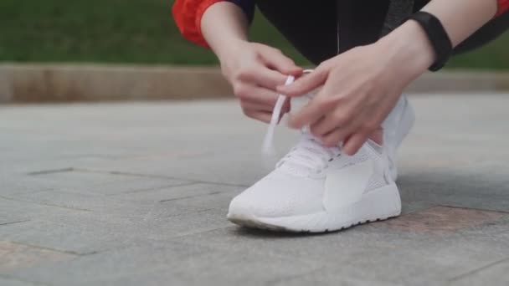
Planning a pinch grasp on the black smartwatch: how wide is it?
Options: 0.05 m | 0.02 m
0.02 m
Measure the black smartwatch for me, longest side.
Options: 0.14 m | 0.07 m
0.07 m
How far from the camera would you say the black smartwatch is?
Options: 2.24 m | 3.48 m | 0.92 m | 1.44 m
1.44 m
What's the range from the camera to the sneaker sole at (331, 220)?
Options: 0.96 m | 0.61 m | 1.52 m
1.52 m
